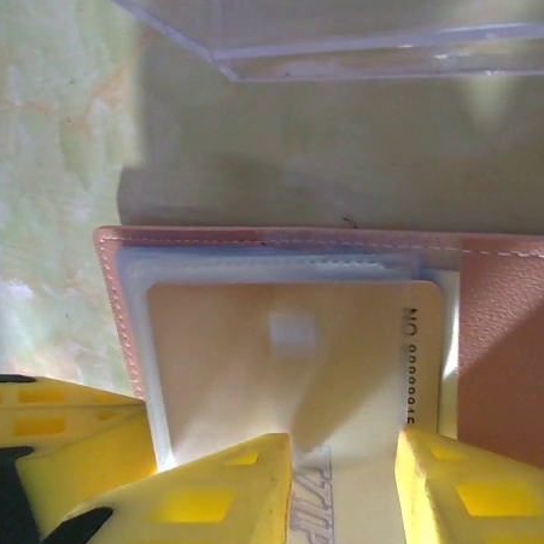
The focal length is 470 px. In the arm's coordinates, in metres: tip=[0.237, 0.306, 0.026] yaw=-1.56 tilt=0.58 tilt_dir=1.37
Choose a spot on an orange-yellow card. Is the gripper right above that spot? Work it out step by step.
Orange-yellow card: at (263, 343)
Where the gripper would land: (360, 438)
Error right in the image ≈ -0.022 m
Error up in the image ≈ 0.018 m
Image right, in the arm's axes = (cos(yaw), sin(yaw)) = (cos(-1.56), sin(-1.56)) = (0.011, -1.000)
Image up, in the arm's axes = (-sin(yaw), cos(yaw)) = (1.000, 0.011)
Move = error right * image right + error up * image up = -0.022 * (0.011, -1.000) + 0.018 * (1.000, 0.011) = (0.018, 0.022) m
New position = tip + move = (0.237, 0.306) + (0.018, 0.022) = (0.255, 0.328) m
Length of the move = sqrt(0.018^2 + 0.022^2) = 0.028 m
Lined up (within 0.02 m)? 0.028 >= 0.02, so no
